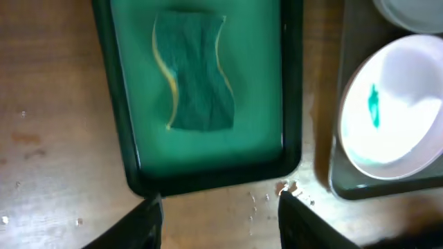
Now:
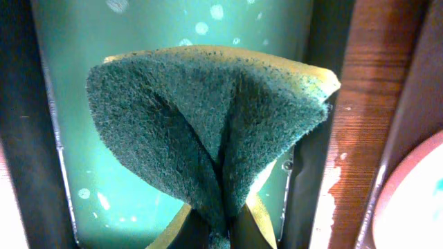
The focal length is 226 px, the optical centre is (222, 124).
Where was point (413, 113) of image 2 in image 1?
[351, 50]
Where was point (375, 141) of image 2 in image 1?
[332, 72]
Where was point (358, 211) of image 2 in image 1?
[330, 125]
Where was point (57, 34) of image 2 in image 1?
[123, 16]
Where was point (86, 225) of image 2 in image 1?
[145, 157]
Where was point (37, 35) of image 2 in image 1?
[111, 18]
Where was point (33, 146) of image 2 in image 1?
[117, 90]
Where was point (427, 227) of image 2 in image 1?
[374, 129]
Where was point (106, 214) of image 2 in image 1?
[160, 145]
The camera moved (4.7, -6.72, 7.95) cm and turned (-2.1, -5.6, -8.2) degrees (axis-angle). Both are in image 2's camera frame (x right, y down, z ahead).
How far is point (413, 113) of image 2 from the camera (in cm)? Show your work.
In image 1: (351, 50)
Lens distortion: small
Corrected for the turn = (351, 50) rotated by (2.1, 5.6, 8.2) degrees = (395, 58)
Disparity in y = 58 − 113 = -55 px
Pixels from centre = 58 − 124 = -66 px
Depth = (focal length × move down − pixels from centre × move ahead) ÷ disparity = (226 × (-6.72) − (-66) × 7.95) ÷ (-55) = (-1518.72 − (-524.7)) ÷ (-55) = -994.02 ÷ (-55) = 18.1 cm
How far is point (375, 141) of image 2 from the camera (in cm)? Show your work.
In image 1: (332, 72)
Lens distortion: small
Corrected for the turn = (332, 72) rotated by (2.1, 5.6, 8.2) degrees = (369, 79)
Disparity in y = 79 − 141 = -62 px
Pixels from centre = 79 − 124 = -45 px
Depth = (focal length × move down − pixels from centre × move ahead) ÷ disparity = (226 × (-6.72) − (-45) × 7.95) ÷ (-62) = (-1518.72 − (-357.75)) ÷ (-62) = -1160.97 ÷ (-62) = 18.7 cm
